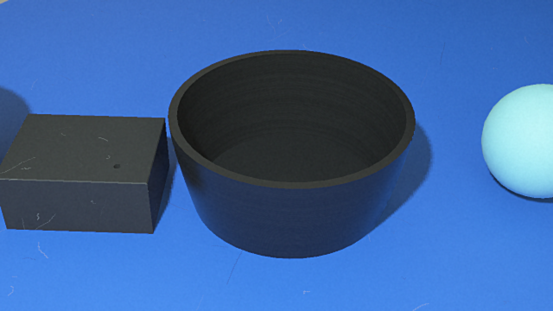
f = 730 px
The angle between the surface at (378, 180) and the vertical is 6°.
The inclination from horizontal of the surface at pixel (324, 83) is 81°.
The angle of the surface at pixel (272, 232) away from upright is 12°.
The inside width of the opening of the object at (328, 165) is 12.7 centimeters.
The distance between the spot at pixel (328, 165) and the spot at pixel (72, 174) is 15.7 centimeters.
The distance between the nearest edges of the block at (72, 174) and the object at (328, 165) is 1.0 centimeters.
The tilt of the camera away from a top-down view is 53°.
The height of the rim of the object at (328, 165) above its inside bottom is 5.6 centimeters.
